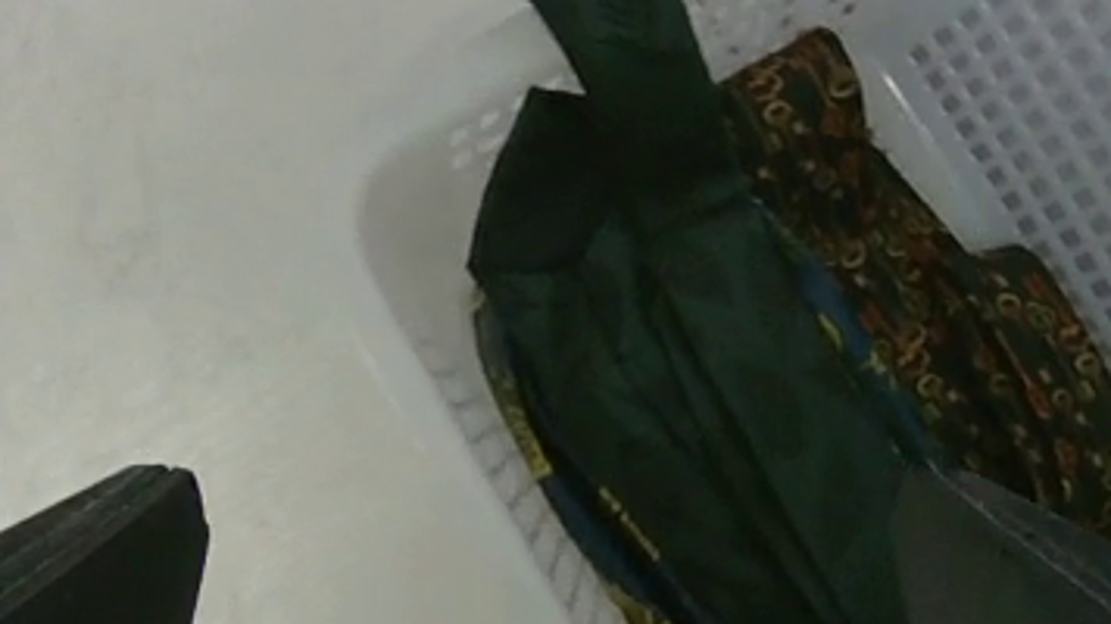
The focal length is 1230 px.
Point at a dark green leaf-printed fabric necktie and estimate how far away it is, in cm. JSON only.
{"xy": [635, 273], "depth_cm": 40.2}
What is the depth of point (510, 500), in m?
0.337
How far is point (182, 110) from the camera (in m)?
0.427
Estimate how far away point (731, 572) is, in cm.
40.8
